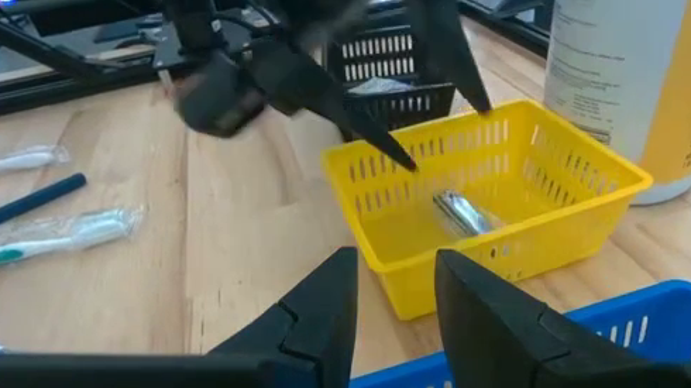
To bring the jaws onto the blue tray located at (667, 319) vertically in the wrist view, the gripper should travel 57 mm down.
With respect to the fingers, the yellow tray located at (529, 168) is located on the right.
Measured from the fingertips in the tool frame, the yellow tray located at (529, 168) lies 106 mm right, 45 mm down and 208 mm forward.
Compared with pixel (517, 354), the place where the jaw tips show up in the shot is higher.
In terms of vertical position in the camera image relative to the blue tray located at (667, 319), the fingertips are further up.
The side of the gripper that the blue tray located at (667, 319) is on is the right.
